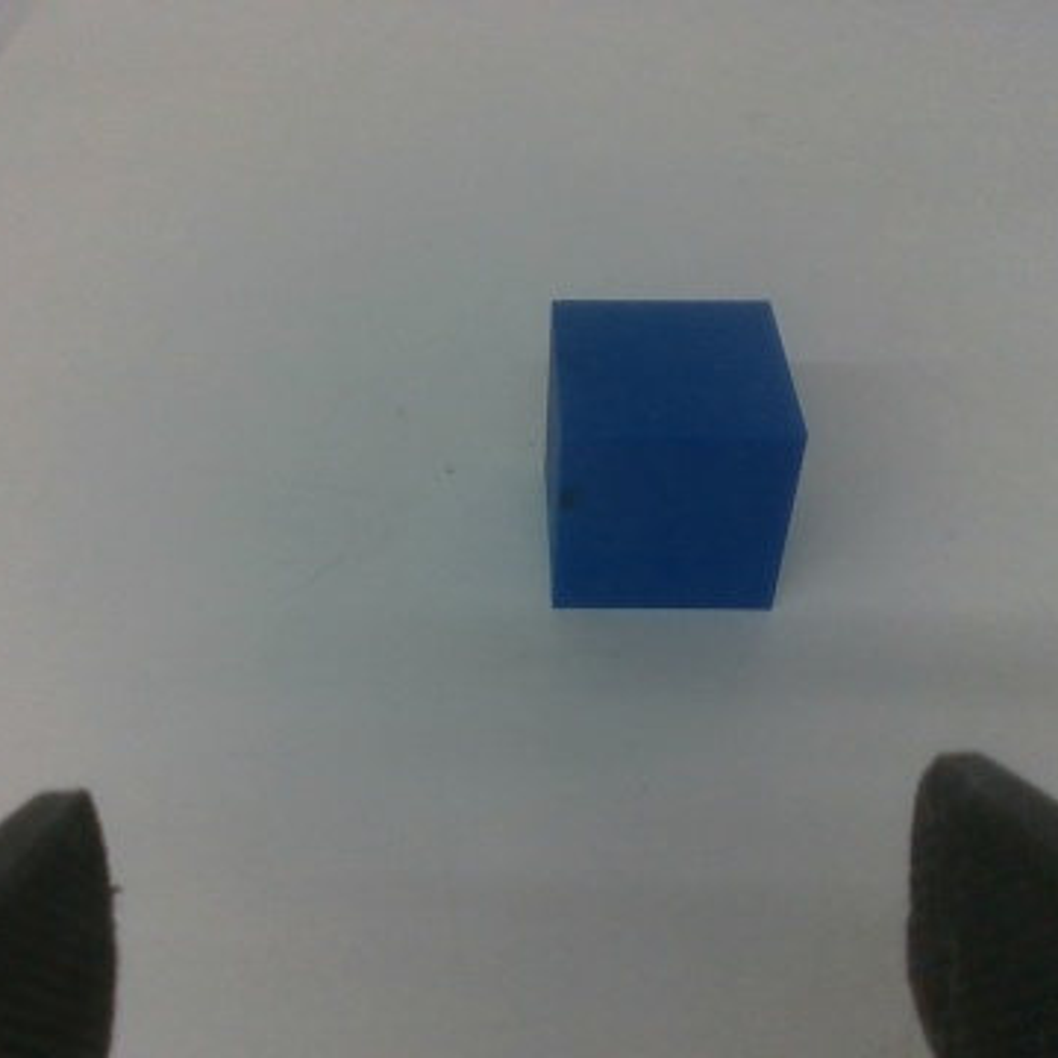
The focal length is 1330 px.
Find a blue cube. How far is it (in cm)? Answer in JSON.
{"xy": [677, 424], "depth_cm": 25.7}
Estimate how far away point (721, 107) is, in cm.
47.6
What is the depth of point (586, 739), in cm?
26.5
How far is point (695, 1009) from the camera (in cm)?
22.1
